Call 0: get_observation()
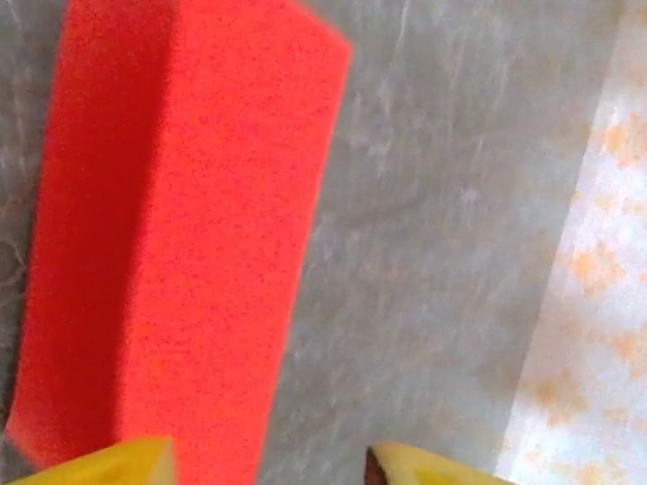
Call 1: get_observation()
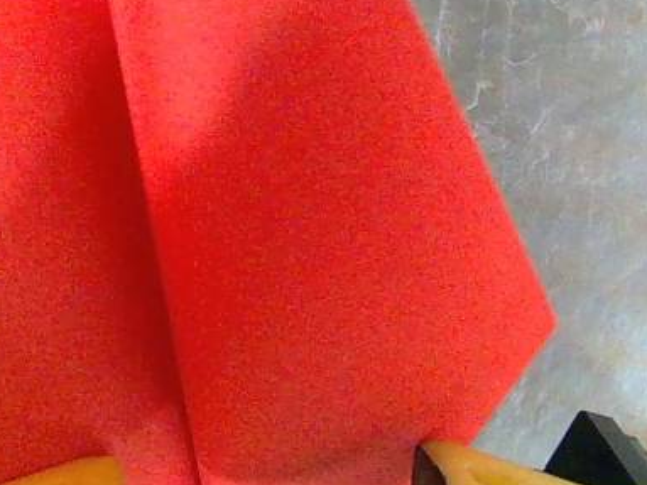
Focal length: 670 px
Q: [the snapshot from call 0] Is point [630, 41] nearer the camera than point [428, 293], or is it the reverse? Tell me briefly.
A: Looks like point [428, 293].
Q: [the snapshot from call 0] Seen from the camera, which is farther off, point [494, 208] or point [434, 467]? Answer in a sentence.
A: My answer is point [494, 208].
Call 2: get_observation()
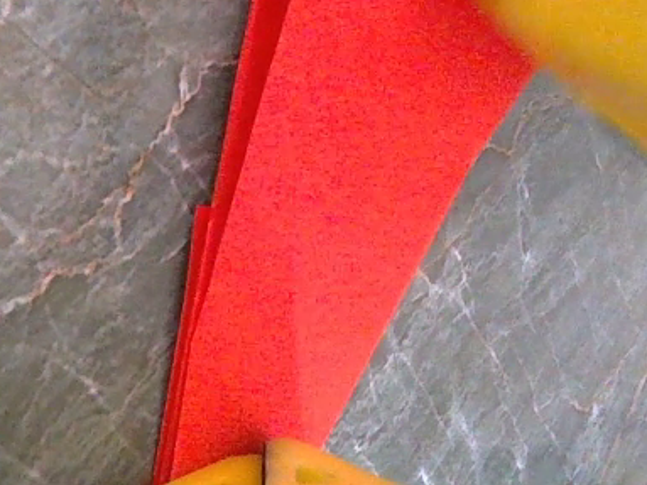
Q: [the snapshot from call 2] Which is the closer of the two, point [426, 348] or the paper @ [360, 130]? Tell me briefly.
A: Going with the paper @ [360, 130].
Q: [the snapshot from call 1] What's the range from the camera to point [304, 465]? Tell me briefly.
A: About 3.9 inches from the camera.
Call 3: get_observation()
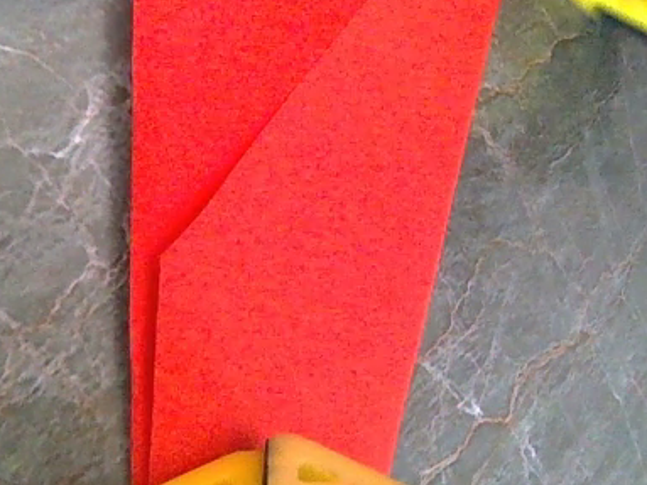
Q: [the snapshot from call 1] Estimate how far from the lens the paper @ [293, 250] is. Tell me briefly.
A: Close to 3.3 inches.
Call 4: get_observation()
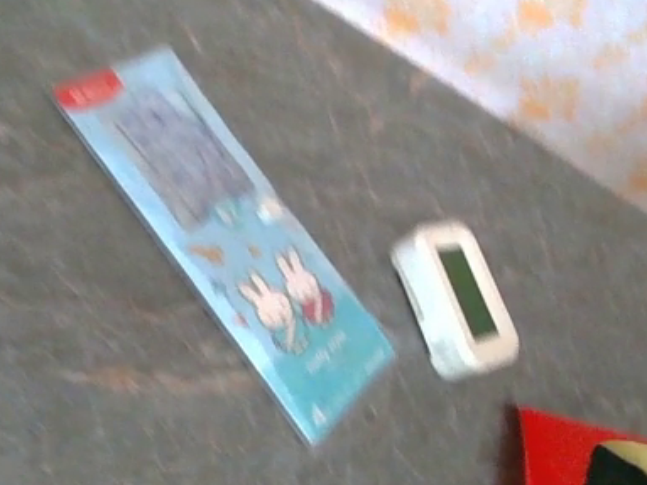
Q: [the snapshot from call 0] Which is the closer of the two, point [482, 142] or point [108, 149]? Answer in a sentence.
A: Point [108, 149] is closer to the camera.
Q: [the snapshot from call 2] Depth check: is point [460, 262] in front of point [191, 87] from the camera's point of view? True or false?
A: False.
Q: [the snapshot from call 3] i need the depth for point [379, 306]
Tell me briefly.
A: About 4.2 inches from the camera.
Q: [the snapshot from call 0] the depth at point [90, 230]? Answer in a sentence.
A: That's 4.9 inches.
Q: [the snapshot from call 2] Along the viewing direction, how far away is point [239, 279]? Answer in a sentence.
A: I'd say 3.4 inches.
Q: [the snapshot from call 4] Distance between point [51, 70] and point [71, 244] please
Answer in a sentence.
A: That's roughly 3.7 inches.
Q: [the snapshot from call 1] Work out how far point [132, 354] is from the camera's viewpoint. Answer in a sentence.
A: I'd estimate 3.6 inches.
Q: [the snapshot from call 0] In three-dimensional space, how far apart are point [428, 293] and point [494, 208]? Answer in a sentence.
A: It's about 4.1 inches.
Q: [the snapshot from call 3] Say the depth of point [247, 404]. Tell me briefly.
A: Around 3.6 inches.
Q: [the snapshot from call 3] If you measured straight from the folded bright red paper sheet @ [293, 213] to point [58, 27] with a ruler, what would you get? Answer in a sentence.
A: That's roughly 1.6 inches.
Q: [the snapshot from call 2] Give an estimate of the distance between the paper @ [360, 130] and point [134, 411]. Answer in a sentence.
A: They're about 1.9 inches apart.
